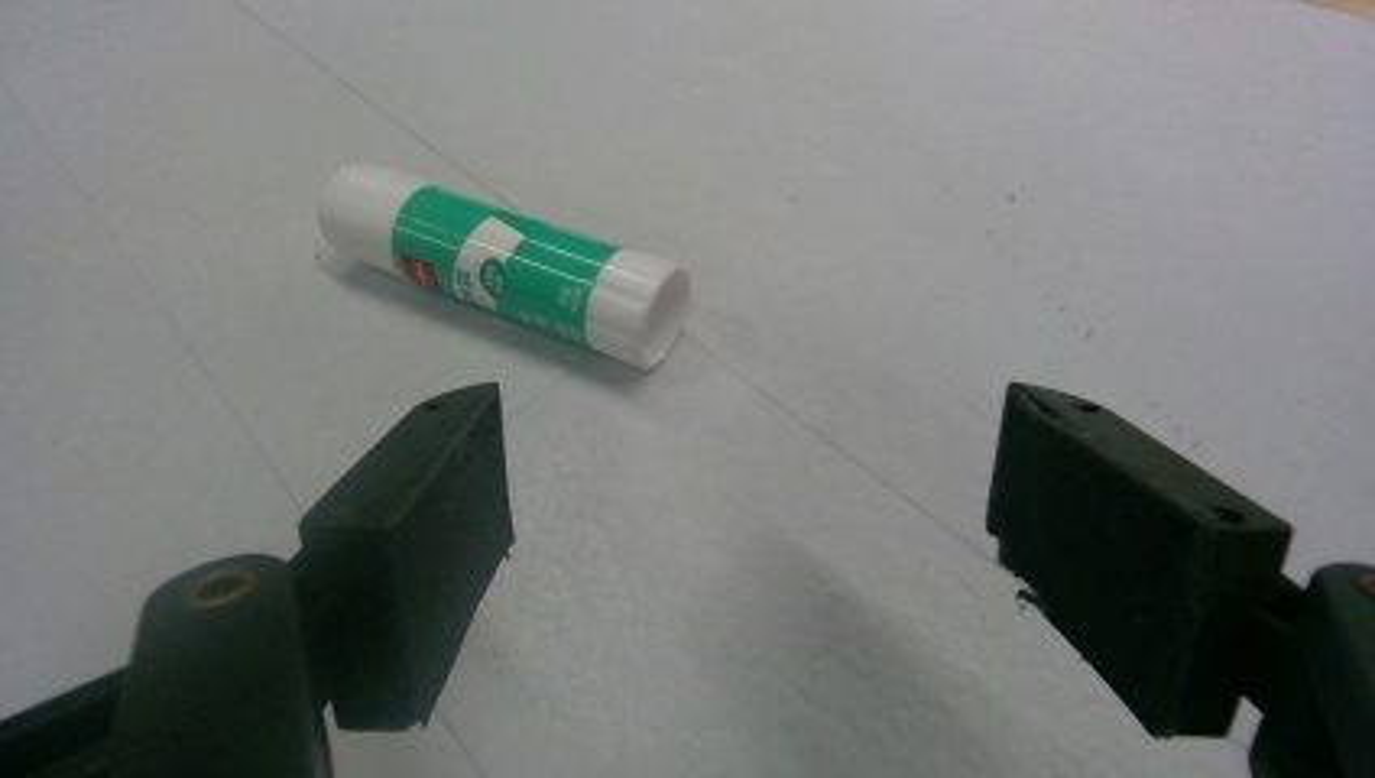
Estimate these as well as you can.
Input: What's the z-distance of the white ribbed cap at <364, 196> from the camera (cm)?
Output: Depth: 17.5cm.
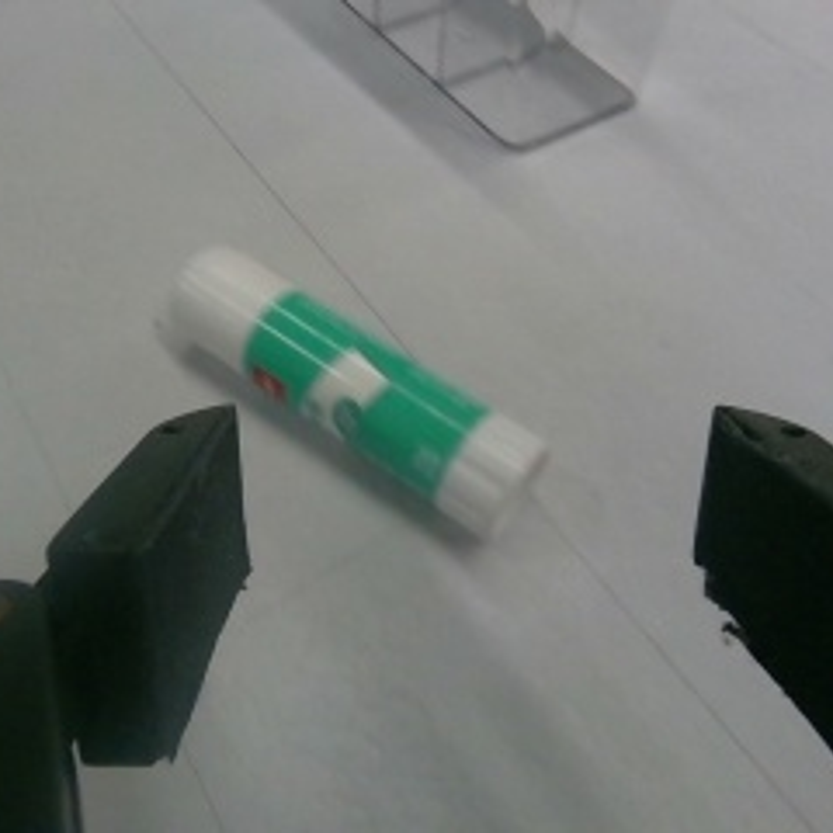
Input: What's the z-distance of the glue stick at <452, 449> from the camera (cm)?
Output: Depth: 15.8cm.
